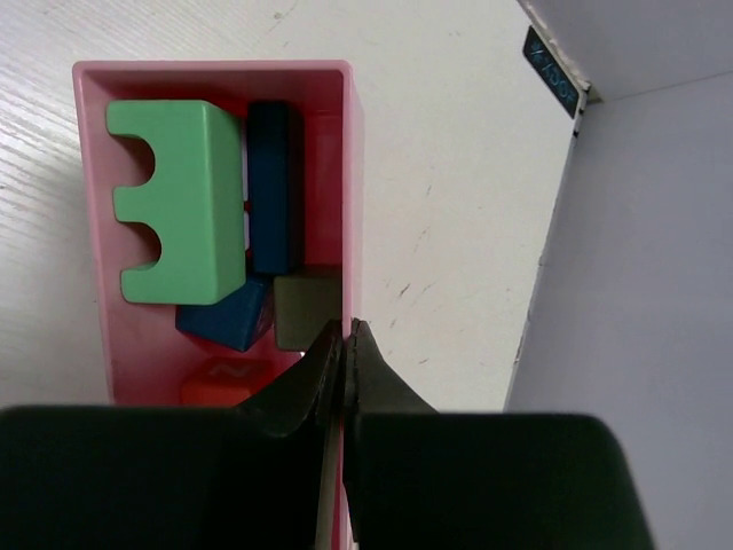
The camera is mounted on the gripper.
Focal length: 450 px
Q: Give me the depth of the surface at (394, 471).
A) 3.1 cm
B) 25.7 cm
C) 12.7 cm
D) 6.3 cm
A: A)
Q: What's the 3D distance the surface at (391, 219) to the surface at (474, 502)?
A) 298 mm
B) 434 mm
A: A)
